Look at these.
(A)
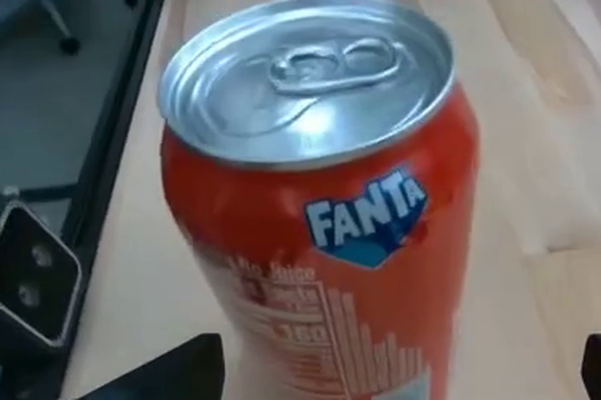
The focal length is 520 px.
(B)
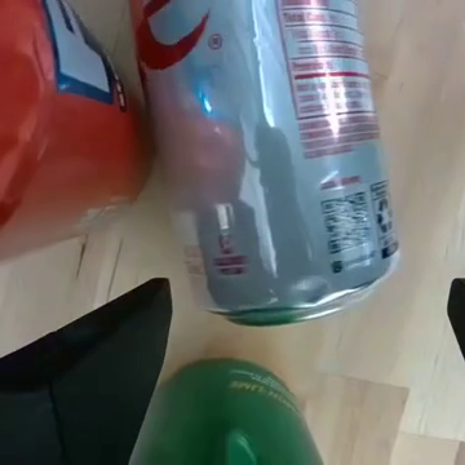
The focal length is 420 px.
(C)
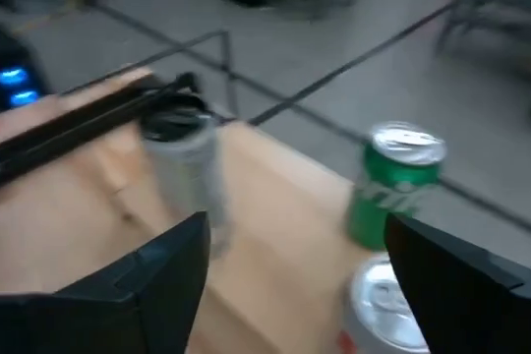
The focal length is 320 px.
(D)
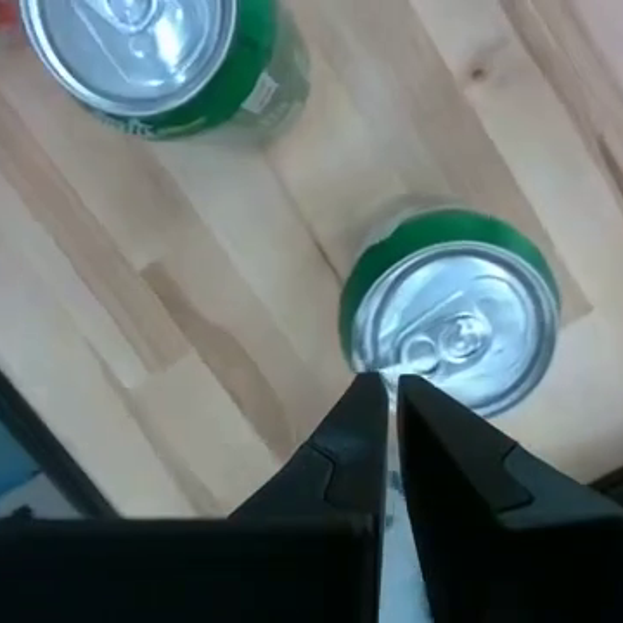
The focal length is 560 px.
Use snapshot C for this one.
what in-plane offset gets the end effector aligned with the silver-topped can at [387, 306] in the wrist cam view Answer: The offset is 1.9 inches to the right and 2.6 inches down.
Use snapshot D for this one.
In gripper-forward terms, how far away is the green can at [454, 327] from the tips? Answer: About 1.7 inches along the axis.
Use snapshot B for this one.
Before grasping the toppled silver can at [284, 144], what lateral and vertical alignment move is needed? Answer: About 0.4 inches to the left and 1.6 inches up.
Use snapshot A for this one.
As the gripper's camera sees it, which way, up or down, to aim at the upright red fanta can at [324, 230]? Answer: Direction: up.
